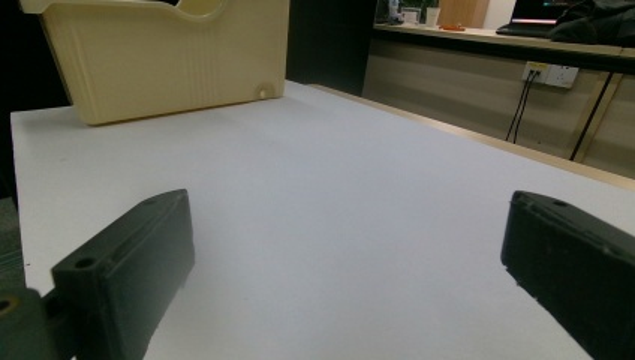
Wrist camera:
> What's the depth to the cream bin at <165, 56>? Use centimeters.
~45.6 centimeters.
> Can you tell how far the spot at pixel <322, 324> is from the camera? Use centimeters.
~19.0 centimeters.
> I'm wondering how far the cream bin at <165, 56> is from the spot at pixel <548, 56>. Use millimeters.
~1335 millimeters.
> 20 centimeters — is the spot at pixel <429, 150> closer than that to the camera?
No.
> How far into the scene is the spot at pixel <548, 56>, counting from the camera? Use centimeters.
~119.8 centimeters.
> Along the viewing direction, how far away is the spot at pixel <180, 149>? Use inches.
~15.6 inches.
